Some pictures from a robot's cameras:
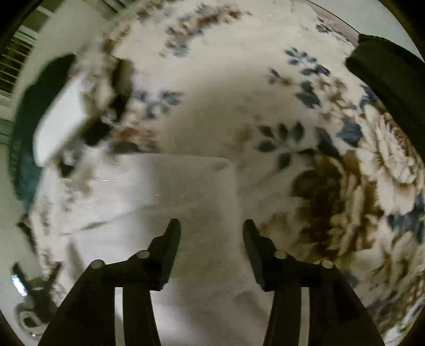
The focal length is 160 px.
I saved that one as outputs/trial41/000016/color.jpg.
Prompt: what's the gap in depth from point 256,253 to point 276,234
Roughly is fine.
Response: About 10 cm.

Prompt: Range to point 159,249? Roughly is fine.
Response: About 8 cm.

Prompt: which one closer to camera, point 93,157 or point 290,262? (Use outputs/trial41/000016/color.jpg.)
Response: Point 290,262.

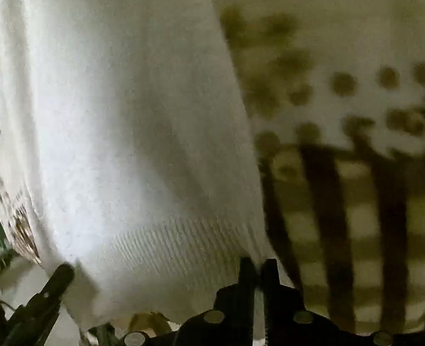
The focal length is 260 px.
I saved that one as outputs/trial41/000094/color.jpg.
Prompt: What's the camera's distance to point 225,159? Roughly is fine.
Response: About 12 cm.

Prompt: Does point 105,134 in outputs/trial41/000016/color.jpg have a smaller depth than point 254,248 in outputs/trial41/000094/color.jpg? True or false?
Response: False.

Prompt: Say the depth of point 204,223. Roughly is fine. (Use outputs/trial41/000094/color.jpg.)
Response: About 13 cm.

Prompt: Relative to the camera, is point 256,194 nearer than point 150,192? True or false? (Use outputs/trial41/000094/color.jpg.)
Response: True.

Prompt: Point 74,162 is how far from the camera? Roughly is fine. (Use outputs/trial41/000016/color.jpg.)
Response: About 28 cm.

